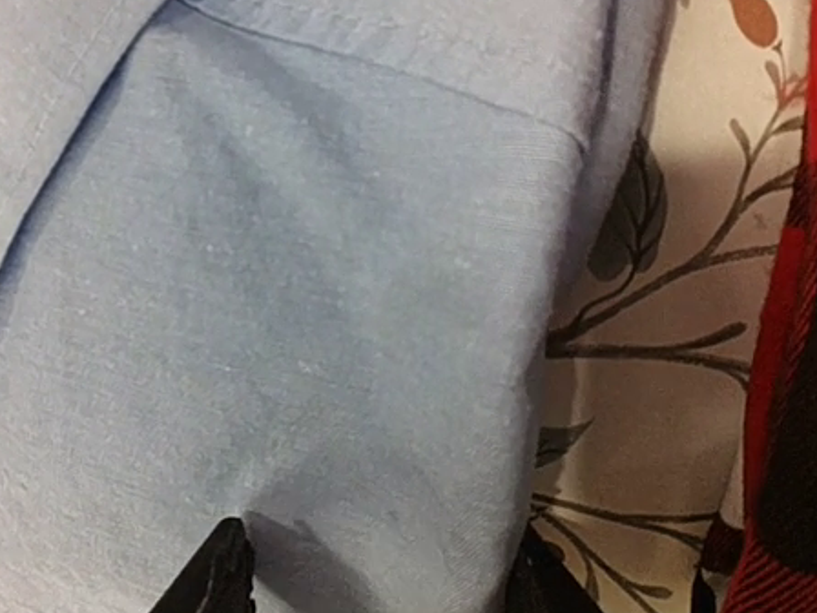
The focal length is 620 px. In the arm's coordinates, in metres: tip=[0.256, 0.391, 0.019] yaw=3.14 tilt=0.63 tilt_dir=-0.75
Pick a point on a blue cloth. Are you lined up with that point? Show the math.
Blue cloth: pixel (219, 196)
Going straight down, the gripper lands at: (370, 542)
Gap right in the picture ≈ -0.017 m
Gap up in the picture ≈ 0.057 m
Picture right, in the arm's axes = (cos(yaw), sin(yaw)) = (cos(3.14), sin(3.14)) = (-1.000, 0.002)
Picture up, in the arm's axes = (-sin(yaw), cos(yaw)) = (-0.002, -1.000)
Move = gap right * picture right + gap up * picture up = -0.017 * (-1.000, 0.002) + 0.057 * (-0.002, -1.000) = (0.017, -0.057) m
Target = tip + move = (0.256, 0.391) + (0.017, -0.057) = (0.273, 0.334) m
Length of the move = sqrt(0.017^2 + (-0.057)^2) = 0.059 m
Lined up (within 0.02 m)? 0.059 >= 0.02, so no
